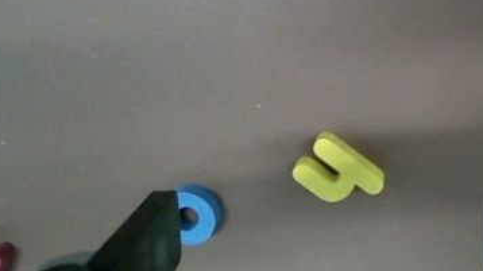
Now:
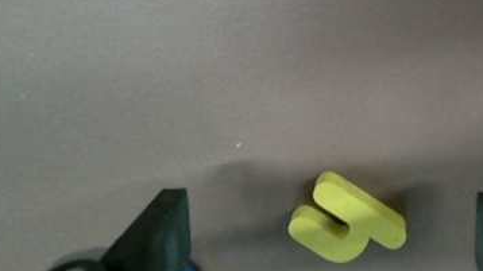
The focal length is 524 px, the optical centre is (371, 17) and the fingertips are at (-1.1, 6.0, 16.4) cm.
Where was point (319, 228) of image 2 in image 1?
[316, 174]
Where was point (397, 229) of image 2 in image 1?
[377, 180]
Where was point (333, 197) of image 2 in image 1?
[329, 151]
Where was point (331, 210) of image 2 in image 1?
[327, 161]
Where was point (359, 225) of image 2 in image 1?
[348, 174]
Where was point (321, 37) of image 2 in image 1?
[329, 28]
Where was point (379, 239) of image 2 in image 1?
[363, 186]
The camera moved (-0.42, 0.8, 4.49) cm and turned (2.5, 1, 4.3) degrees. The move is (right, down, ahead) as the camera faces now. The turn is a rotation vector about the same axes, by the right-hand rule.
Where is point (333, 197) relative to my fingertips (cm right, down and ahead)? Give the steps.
In image 1: (329, 151)
Lens distortion: small
Without the rotation = (329, 151) rotated by (-2.5, -1, -4.3) degrees = (330, 179)
Disparity in y = 179 - 197 = -18 px
Pixels from centre = 179 - 17 = 162 px
Depth = (focal length * move down - pixels from centre * move ahead) / disparity = (524 * 0.8 - 162 * 4.49) / (-18) = (419.2 - 727.38) / (-18) = -308.18 / (-18) = 17.1 cm
Right of the camera = (x - centre x) * depth / focal length = (333 - 371) * 17.1 / 524 = -1.2 cm
Down from the camera = (y - centre y) * depth / focal length = (197 - 17) * 17.1 / 524 = 5.9 cm
Offset = (right, down, depth) - fingertips = (-1.2, 5.9, 17.1) - (-1.1, 6.0, 16.4) = (-0.1, -0.1, 0.7) cm
If I closed now, would that point be between the fingertips? maybe
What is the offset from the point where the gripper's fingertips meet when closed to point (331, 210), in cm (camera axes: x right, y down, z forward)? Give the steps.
In image 1: (327, 161)
Lens distortion: small
Without the rotation = (327, 161) rotated by (-2.5, -1, -4.3) degrees = (329, 189)
Disparity in y = 189 - 210 = -21 px
Pixels from centre = 189 - 17 = 172 px
Depth = (focal length * move down - pixels from centre * move ahead) / disparity = (524 * 0.8 - 172 * 4.49) / (-21) = (419.2 - 772.28) / (-21) = -353.08 / (-21) = 16.8 cm
Right of the camera = (x - centre x) * depth / focal length = (331 - 371) * 16.8 / 524 = -1.3 cm
Down from the camera = (y - centre y) * depth / focal length = (210 - 17) * 16.8 / 524 = 6.2 cm
Offset = (right, down, depth) - fingertips = (-1.3, 6.2, 16.8) - (-1.1, 6.0, 16.4) = (-0.2, 0.2, 0.4) cm
If I closed now, would that point be between the fingertips? yes
